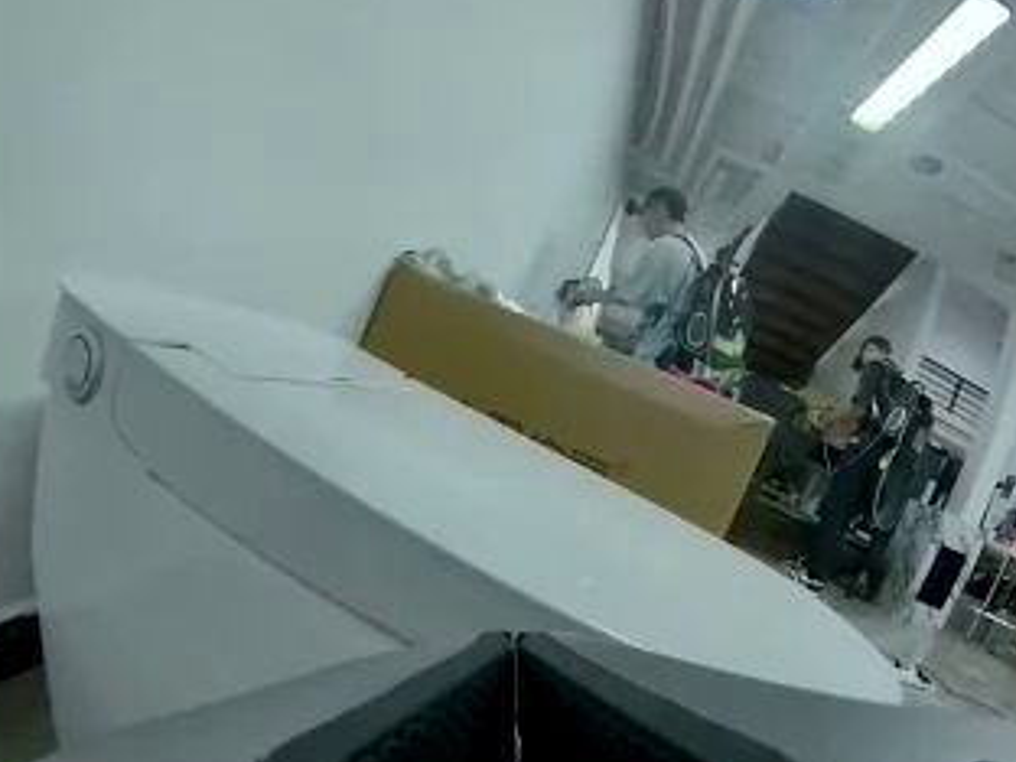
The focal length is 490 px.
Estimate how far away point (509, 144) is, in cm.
128.4
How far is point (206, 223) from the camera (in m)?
0.501
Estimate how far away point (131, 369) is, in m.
0.250
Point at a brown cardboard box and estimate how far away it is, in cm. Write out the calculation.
Location: (688, 447)
Edge pixels: (383, 296), (747, 478)
Apparent size = √((747 - 383)² + (478 - 296)²) = 407 px
Real size ≈ 80.0 cm
Depth = focal length · real size / apparent size = 490 · 80.0 / 407 = 96.3 cm
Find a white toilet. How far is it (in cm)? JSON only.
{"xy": [258, 506], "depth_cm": 23.2}
